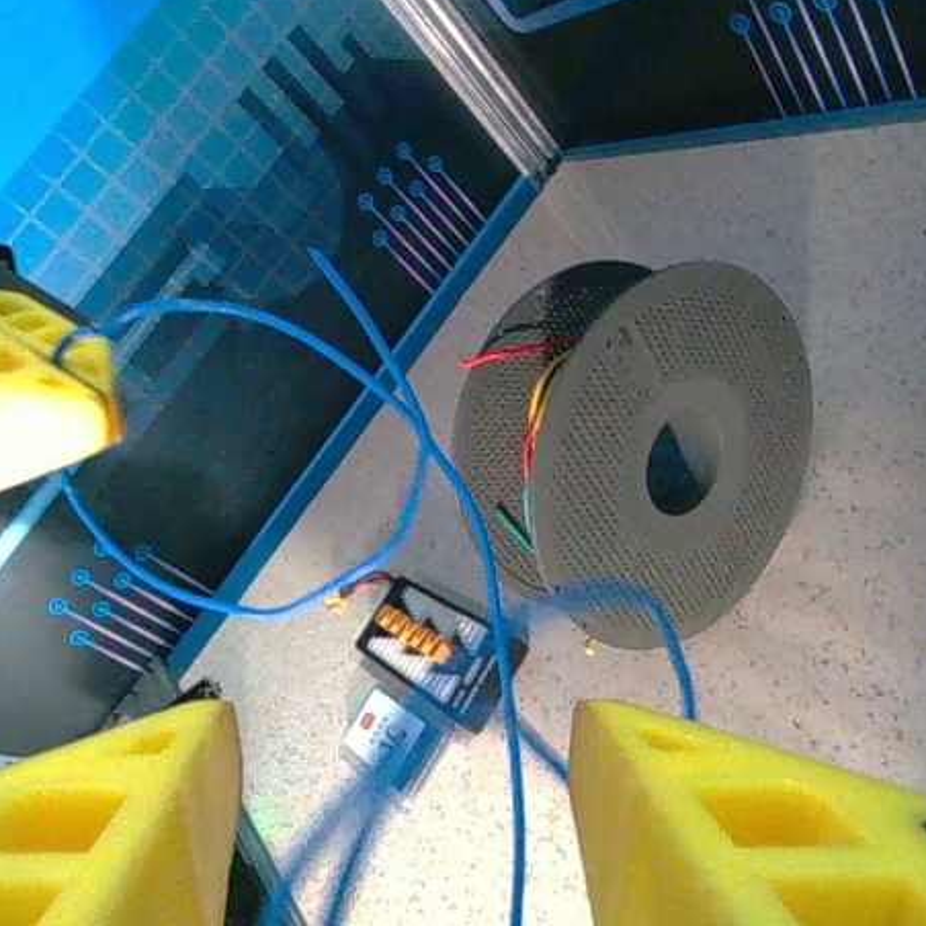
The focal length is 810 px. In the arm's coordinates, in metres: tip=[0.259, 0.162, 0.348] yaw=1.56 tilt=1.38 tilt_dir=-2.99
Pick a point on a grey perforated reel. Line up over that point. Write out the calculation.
Grey perforated reel: at (738, 396)
Where the gripper would land: below the picture
Gap right in the picture ≈ 0.029 m
Gap up in the picture ≈ 0.279 m
Picture right, in the arm's axes = (cos(yaw), sin(yaw)) = (cos(1.56), sin(1.56)) = (0.011, 1.000)
Picture up, in the arm's axes = (-sin(yaw), cos(yaw)) = (-1.000, 0.011)
Move = gap right × picture right + gap up × picture up = 0.029 × (0.011, 1.000) + 0.279 × (-1.000, 0.011) = (-0.279, 0.032) m
Target = tip + move = (0.259, 0.162) + (-0.279, 0.032) = (-0.020, 0.194) m
Distance to move = √((-0.279)² + 0.032²) = 0.281 m
Already lined up (within 0.02 m)? 0.281 ≥ 0.02, so no
